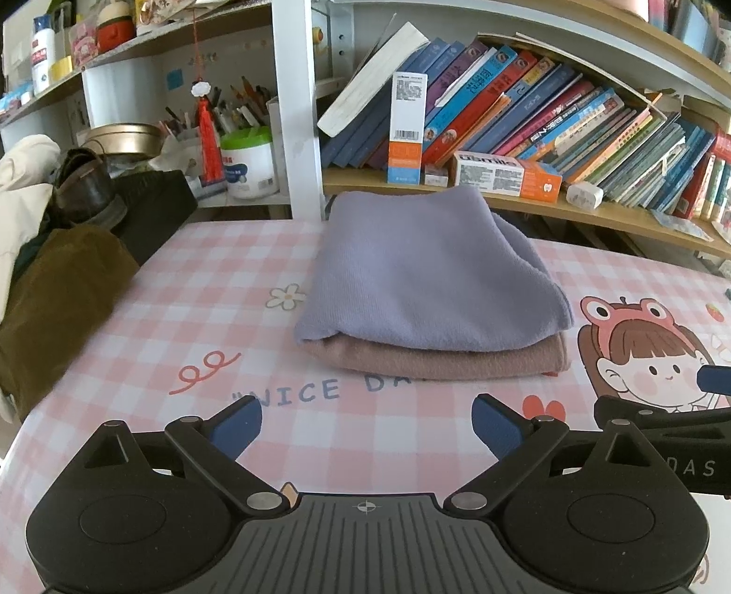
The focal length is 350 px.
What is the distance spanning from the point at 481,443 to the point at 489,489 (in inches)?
6.16

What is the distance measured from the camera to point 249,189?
48.6 cm

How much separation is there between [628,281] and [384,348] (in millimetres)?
334

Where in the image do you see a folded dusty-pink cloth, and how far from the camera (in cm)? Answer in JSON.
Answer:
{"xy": [441, 359], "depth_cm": 22.8}

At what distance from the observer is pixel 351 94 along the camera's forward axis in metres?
0.335

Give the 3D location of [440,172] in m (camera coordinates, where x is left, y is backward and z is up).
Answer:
(-0.097, -0.427, 0.162)

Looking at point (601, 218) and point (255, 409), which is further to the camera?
point (601, 218)

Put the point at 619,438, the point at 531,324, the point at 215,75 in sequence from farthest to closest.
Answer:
the point at 215,75
the point at 531,324
the point at 619,438

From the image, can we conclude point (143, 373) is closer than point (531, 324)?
No

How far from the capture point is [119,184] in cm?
41.5

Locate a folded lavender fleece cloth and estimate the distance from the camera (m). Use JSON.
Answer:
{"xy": [428, 267], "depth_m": 0.250}

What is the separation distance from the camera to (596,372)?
0.238 m

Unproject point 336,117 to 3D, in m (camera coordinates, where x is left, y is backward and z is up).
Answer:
(0.032, -0.346, 0.196)

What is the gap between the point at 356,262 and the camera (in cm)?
24.9

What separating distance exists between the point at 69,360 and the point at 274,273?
23.3 centimetres

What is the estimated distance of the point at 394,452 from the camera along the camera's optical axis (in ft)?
0.647

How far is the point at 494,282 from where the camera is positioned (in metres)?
0.233

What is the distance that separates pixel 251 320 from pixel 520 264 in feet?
0.732

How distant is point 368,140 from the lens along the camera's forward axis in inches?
17.72
